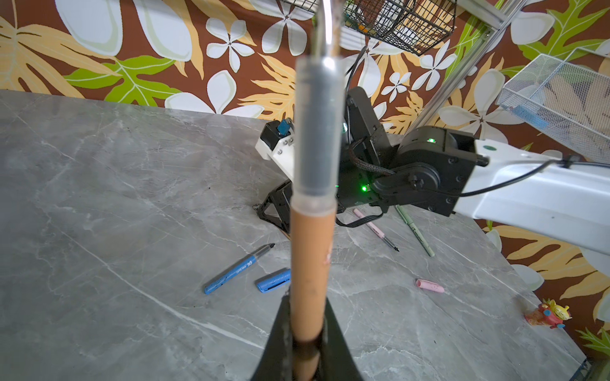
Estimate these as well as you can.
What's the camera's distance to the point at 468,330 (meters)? 0.403 meters
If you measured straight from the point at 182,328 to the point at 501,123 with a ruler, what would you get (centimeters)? 88.2 centimeters
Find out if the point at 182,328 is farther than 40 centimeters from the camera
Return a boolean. false
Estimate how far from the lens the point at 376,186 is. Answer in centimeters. 22.6 centimeters
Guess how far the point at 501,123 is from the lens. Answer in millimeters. 626 millimeters
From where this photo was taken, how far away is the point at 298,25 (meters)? 0.460 meters
